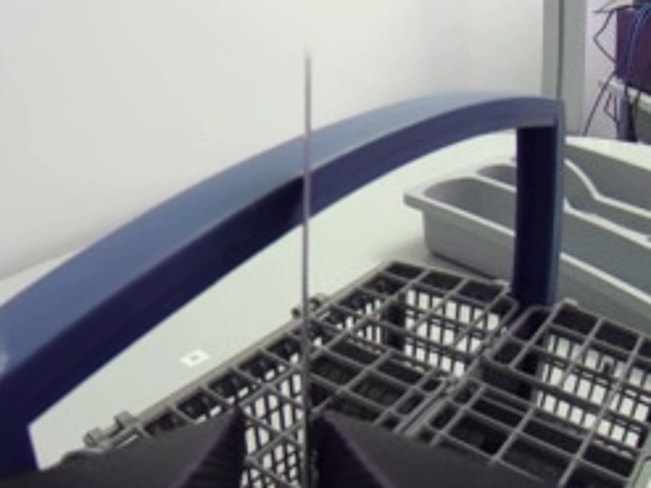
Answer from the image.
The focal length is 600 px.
When the surface at column 594, row 77 and the basket at column 517, row 375 are compared by camera distance, the farther is the surface at column 594, row 77.
The surface at column 1, row 383 lies at roughly 6.5 cm from the camera.
From the camera's viewpoint, the farther of the surface at column 51, row 212 and the surface at column 320, row 317 is the surface at column 51, row 212.
Measured from the camera, the surface at column 177, row 259 is 8.4 cm away.
Between the surface at column 341, row 162 and the surface at column 141, row 162, the one closer to the camera is the surface at column 341, row 162.
Going straight from the surface at column 51, row 212 to the basket at column 517, row 375 covers 54.3 cm.
